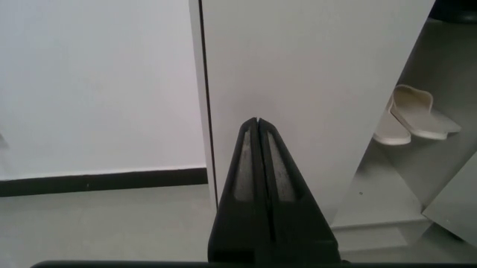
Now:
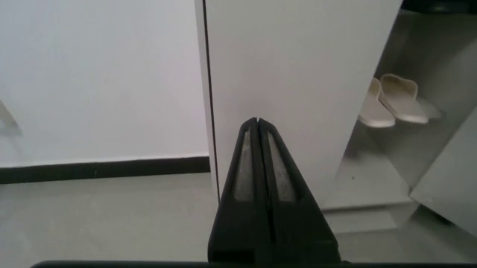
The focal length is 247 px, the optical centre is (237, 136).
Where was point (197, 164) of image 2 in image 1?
[194, 175]
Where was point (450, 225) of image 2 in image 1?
[463, 242]
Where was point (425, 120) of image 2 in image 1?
[444, 137]
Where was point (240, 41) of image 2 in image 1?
[243, 55]
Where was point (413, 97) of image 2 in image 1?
[428, 110]
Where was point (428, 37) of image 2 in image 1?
[443, 45]
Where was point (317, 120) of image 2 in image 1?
[328, 139]
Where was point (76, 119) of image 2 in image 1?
[65, 130]
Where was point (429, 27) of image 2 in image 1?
[445, 34]
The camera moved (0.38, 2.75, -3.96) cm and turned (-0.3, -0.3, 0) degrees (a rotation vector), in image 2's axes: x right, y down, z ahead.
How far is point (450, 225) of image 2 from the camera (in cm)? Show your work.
Same point in image 1: (463, 242)
Lens distortion: small
Corrected for the turn = (463, 242) rotated by (0.3, 0.3, 0) degrees = (465, 241)
Disparity in y = 241 - 225 = 16 px
Pixels from centre = 241 - 136 = 105 px
Depth = (focal length * move down - pixels from centre * move ahead) / disparity = (247 * 2.75 - 105 * (-3.96)) / 16 = (679.25 - (-415.8)) / 16 = 1095.05 / 16 = 68.4 cm
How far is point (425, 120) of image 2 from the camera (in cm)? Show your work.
Same point in image 1: (444, 137)
Lens distortion: small
Corrected for the turn = (444, 137) rotated by (0.3, 0.3, 0) degrees = (446, 136)
Disparity in x = 446 - 425 = 21 px
Pixels from centre = 446 - 237 = 209 px
Depth = (focal length * move right - pixels from centre * move ahead) / disparity = (247 * 0.38 - 209 * (-3.96)) / 21 = (93.86 - (-827.64)) / 21 = 921.5 / 21 = 43.9 cm
